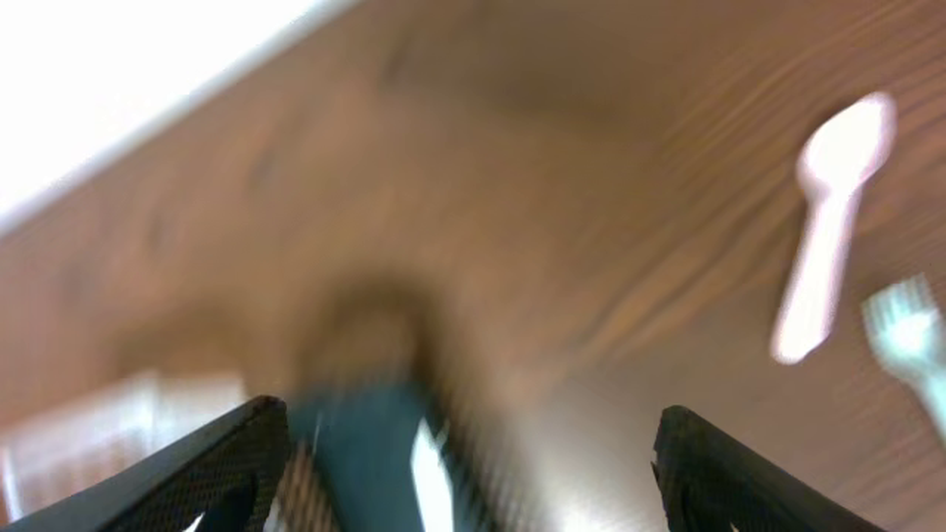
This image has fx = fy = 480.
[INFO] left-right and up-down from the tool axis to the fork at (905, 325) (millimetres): right 271; down 87
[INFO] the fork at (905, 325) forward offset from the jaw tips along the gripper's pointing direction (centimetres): 18
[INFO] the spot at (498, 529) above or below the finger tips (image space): below
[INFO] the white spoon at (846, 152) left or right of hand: right
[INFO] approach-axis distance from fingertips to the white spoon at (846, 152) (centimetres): 25
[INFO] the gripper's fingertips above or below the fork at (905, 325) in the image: below
